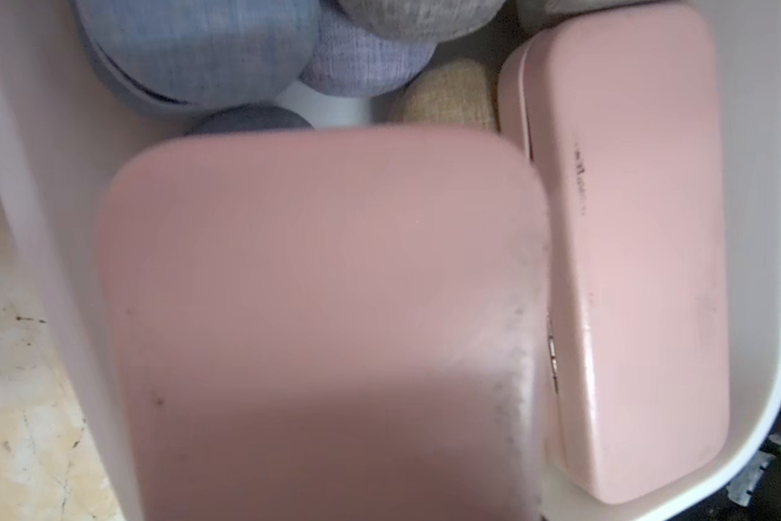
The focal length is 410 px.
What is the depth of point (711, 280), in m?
0.156
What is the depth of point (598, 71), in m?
0.131
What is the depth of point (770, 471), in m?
0.245
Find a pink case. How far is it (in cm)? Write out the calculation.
Location: (608, 87)
Opposite edges: (597, 12), (661, 486)
Apparent span = √((661 − 597)² + (486 − 12)²) = 478 px
Real span ≈ 16.7 cm
Distance from the camera = focal length × real span / apparent span = 410 × 16.7 / 478 = 14.3 cm
